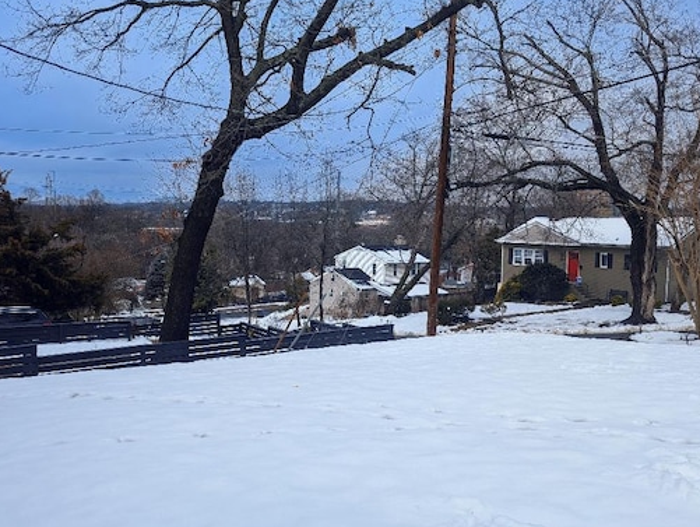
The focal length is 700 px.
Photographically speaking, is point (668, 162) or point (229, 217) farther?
point (229, 217)

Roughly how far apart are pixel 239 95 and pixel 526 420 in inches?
410

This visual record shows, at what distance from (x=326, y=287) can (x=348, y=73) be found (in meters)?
35.2

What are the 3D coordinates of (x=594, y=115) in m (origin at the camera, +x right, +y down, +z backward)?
(9.20, -5.58, -26.66)

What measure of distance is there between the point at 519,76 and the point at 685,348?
1245cm

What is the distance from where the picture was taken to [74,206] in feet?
215

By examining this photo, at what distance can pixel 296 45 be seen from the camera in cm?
1531

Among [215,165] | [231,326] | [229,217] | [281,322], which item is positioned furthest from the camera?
[229,217]

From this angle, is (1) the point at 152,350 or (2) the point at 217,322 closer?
(1) the point at 152,350

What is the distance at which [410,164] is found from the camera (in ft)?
128

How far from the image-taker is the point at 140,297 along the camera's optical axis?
50.3 metres

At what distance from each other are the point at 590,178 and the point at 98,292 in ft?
65.4

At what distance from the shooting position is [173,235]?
32.1m

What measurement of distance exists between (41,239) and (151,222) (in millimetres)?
19453

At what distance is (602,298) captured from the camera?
135 ft

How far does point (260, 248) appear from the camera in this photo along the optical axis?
4525 cm

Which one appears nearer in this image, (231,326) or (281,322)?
(231,326)

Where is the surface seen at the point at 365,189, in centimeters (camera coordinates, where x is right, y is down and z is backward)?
(81, -394, -3738)

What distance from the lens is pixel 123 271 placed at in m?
44.0

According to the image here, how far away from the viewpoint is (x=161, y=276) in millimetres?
42639

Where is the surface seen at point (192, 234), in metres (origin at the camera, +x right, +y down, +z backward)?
(-3.54, -0.66, -15.64)

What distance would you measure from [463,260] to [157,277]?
3100 cm

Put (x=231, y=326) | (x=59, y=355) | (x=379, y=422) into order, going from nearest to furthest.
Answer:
(x=379, y=422)
(x=59, y=355)
(x=231, y=326)
